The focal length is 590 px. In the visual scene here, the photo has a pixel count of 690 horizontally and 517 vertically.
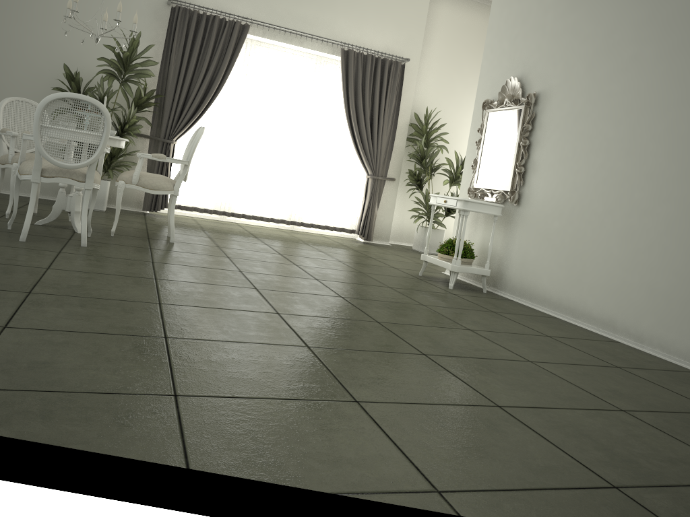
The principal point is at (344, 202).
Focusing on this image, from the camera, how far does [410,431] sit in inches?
74.0

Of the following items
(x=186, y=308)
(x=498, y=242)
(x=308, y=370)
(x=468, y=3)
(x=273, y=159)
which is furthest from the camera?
(x=468, y=3)

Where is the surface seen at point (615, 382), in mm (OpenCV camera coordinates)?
(1330, 884, 2924)

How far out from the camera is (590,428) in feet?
7.17

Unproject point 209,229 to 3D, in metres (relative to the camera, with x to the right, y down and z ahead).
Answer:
(-1.53, 0.31, 6.75)

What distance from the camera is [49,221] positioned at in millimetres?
4987

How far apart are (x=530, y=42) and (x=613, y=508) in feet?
15.3

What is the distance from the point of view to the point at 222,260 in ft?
15.3

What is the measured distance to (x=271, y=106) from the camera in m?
7.89

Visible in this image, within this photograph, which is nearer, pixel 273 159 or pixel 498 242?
pixel 498 242

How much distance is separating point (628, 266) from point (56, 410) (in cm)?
367

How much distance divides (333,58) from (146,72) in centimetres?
256

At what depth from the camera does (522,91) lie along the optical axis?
18.1 ft

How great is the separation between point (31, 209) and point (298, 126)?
4.40m

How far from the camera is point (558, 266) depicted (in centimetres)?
472

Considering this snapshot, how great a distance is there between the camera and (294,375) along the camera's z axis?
222 cm

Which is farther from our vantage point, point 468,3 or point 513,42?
point 468,3

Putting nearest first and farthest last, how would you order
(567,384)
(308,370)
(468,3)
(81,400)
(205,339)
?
(81,400)
(308,370)
(205,339)
(567,384)
(468,3)

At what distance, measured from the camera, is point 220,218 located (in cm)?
810

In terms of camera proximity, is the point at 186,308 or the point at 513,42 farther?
the point at 513,42

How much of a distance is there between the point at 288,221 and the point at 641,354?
513cm

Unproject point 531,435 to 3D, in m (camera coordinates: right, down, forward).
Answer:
(0.64, 0.79, 2.02)

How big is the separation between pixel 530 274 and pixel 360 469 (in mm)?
3779
